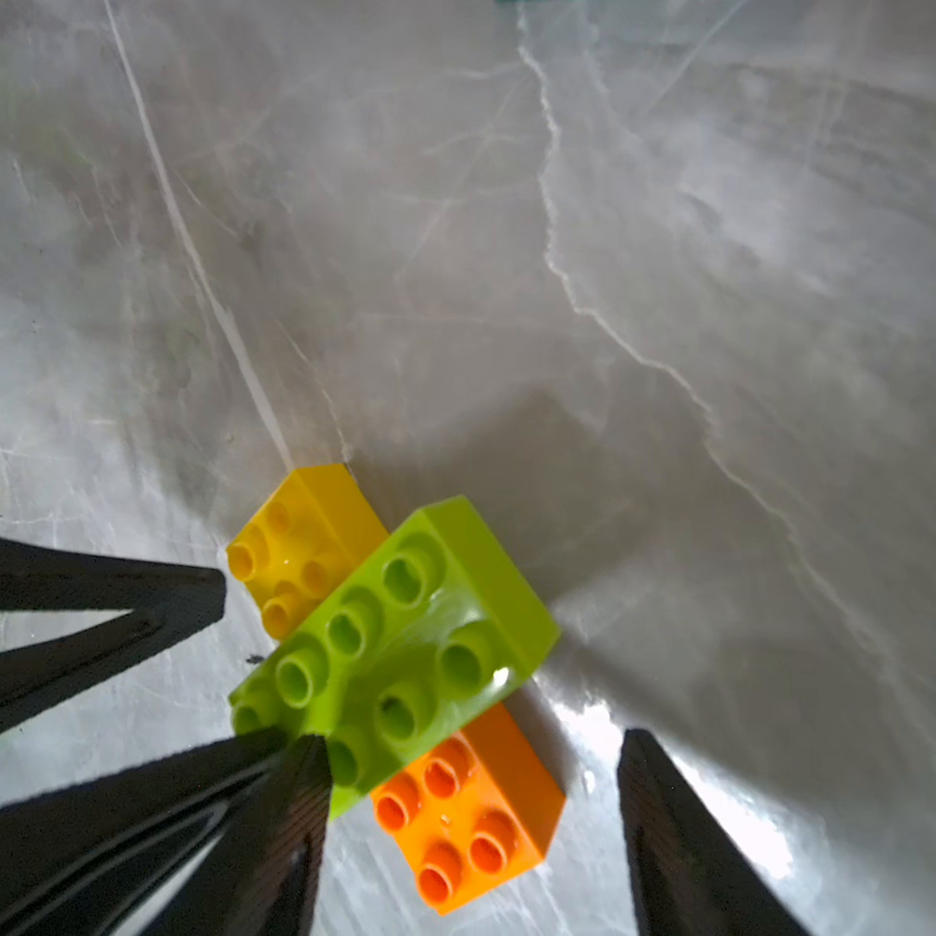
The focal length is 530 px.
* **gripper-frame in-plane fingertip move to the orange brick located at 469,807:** right by 0.1 cm, down by 2.2 cm
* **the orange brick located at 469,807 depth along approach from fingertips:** 0.7 cm
